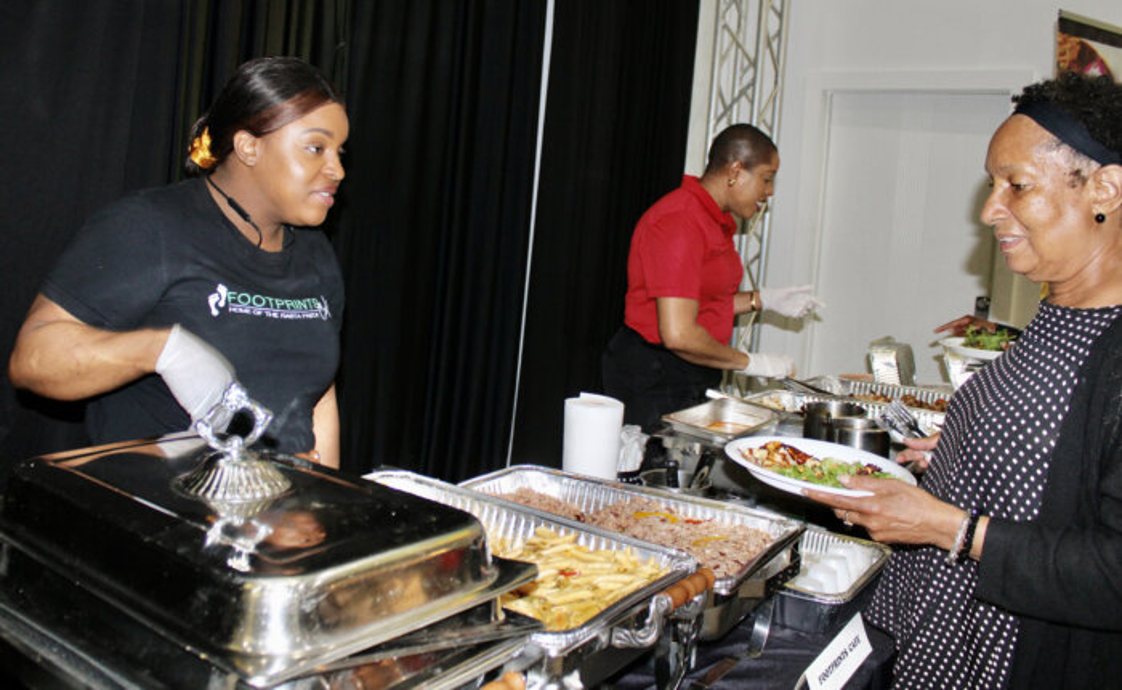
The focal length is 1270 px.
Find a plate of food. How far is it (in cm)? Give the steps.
Location: (810, 464)
Opposite edges: (725, 453), (914, 477)
Size in pixels = sqrt((914 - 725)^2 + (477 - 453)^2) = 191 px
True size ≈ 26.6 cm
Depth = focal length * true size / size in pixels = 1270 * 26.6 / 191 = 176.9 cm
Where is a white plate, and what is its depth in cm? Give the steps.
Location: (818, 453)
Opposite edges: (725, 453), (914, 477)
Size in pixels = sqrt((914 - 725)^2 + (477 - 453)^2) = 191 px
True size ≈ 27.8 cm
Depth = focal length * true size / size in pixels = 1270 * 27.8 / 191 = 184.8 cm
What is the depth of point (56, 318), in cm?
147.9
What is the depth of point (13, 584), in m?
1.132
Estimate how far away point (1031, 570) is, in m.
1.377
